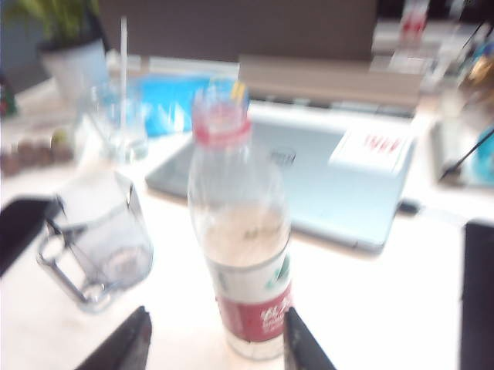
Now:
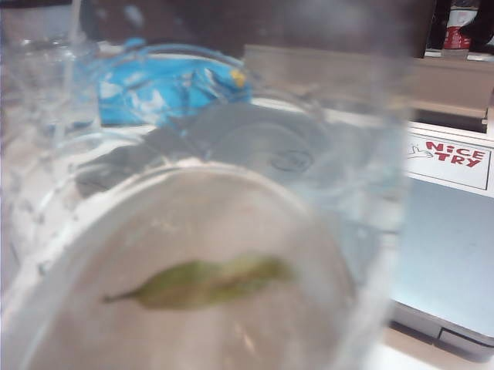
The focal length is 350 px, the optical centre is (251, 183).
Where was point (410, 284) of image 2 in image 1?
[342, 222]
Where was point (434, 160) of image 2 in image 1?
[367, 148]
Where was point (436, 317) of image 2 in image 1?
[352, 236]
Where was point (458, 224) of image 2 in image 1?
[373, 188]
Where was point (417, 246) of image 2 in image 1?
[349, 203]
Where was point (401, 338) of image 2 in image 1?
[339, 249]
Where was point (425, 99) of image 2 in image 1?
[375, 92]
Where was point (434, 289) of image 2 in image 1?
[353, 223]
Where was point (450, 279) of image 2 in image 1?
[362, 218]
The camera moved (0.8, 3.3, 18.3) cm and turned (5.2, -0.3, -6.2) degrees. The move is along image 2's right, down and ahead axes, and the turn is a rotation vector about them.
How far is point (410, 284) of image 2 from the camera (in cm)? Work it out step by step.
Same point in image 1: (342, 222)
Lens distortion: small
With the camera's turn undone = (342, 222) rotated by (-5.2, 0.3, 6.2) degrees = (339, 265)
Parallax in x = 339 − 410 = -71 px
Pixels from centre = 339 − 251 = 88 px
Depth = (focal length × move right − pixels from centre × move ahead) ÷ parallax = (350 × 0.8 − 88 × 18.3) ÷ (-71) = (280 − 1610.4) ÷ (-71) = -1330.4 ÷ (-71) = 18.7 cm
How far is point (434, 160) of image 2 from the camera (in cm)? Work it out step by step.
Same point in image 1: (367, 148)
Lens distortion: small
With the camera's turn undone = (367, 148) rotated by (-5.2, 0.3, 6.2) degrees = (370, 193)
Parallax in x = 370 − 434 = -64 px
Pixels from centre = 370 − 251 = 119 px
Depth = (focal length × move right − pixels from centre × move ahead) ÷ parallax = (350 × 0.8 − 119 × 18.3) ÷ (-64) = (280 − 2177.7) ÷ (-64) = -1897.7 ÷ (-64) = 29.7 cm
